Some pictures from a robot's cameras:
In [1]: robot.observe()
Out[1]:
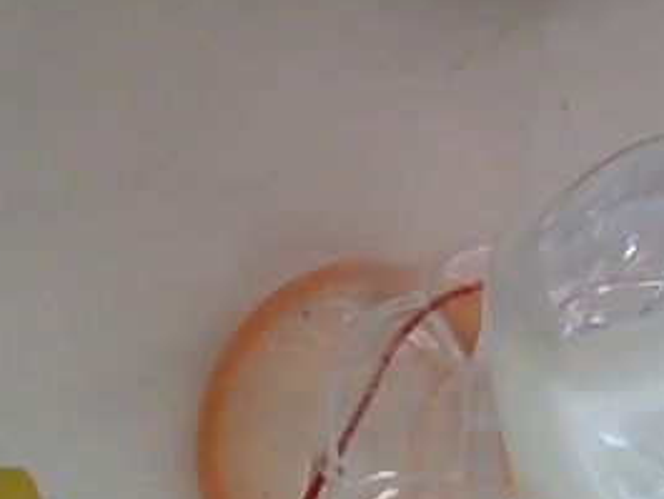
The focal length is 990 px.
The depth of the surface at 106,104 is 287 millimetres.
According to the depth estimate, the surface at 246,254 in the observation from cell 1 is 296 millimetres from the camera.
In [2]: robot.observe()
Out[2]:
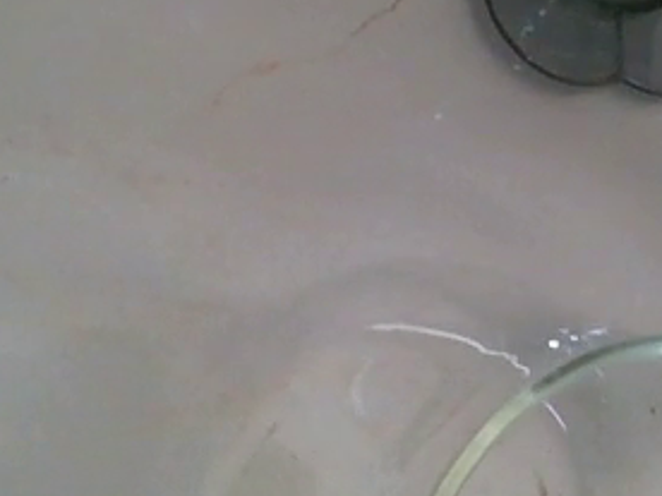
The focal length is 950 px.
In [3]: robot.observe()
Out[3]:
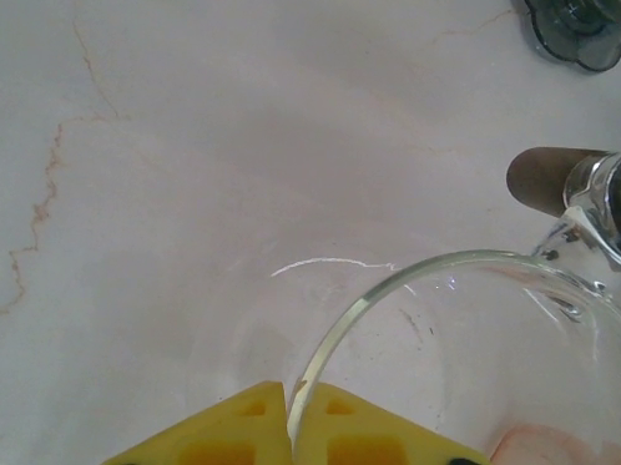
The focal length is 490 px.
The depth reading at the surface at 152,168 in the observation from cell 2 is 206 millimetres.
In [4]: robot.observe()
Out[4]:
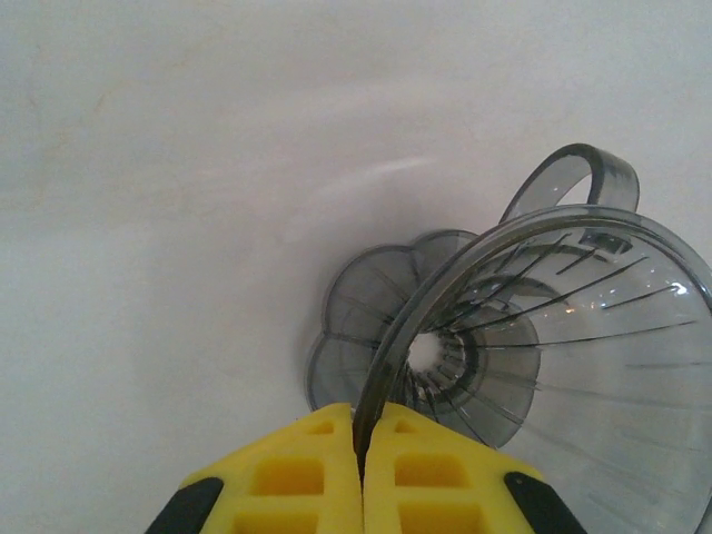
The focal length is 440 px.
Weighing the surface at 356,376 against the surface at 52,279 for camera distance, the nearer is the surface at 52,279.
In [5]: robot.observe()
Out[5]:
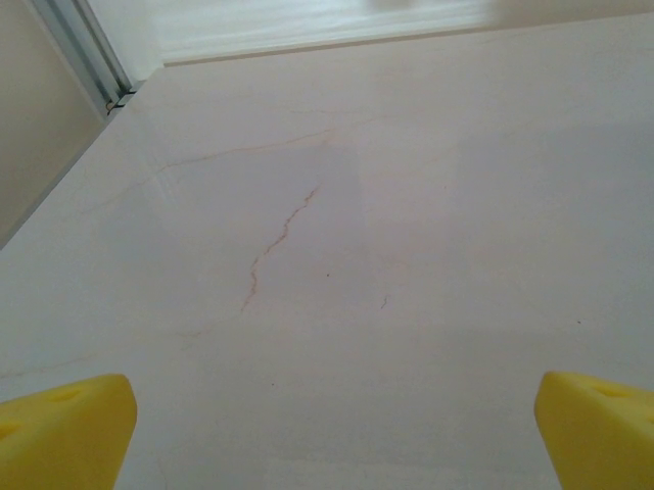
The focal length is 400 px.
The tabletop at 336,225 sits 230 millimetres from the camera.
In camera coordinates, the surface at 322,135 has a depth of 297 millimetres.
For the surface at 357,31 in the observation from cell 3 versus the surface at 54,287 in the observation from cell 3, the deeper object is the surface at 357,31 in the observation from cell 3.
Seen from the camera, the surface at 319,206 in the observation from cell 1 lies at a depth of 306 millimetres.
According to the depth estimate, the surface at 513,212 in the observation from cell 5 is 216 millimetres from the camera.
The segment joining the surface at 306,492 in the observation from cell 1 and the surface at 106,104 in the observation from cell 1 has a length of 125 millimetres.
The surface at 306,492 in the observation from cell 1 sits 290 millimetres from the camera.
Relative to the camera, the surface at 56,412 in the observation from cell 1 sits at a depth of 270 millimetres.
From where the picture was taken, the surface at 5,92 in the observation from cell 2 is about 201 millimetres away.
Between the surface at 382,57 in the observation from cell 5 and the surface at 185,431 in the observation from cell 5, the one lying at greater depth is the surface at 382,57 in the observation from cell 5.
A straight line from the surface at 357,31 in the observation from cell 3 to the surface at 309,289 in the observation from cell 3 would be 144 millimetres long.
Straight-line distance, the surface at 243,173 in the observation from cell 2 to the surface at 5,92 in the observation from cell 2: 51 millimetres.
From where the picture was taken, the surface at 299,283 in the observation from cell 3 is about 247 millimetres away.
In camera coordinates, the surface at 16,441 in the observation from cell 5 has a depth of 63 millimetres.
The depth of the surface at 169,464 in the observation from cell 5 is 154 millimetres.
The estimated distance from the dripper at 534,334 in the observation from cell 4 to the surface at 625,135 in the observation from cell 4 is 117 millimetres.
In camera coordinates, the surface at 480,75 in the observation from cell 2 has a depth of 228 millimetres.
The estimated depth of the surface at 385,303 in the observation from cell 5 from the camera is 189 millimetres.
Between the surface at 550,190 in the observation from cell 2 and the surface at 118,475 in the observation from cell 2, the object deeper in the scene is the surface at 550,190 in the observation from cell 2.
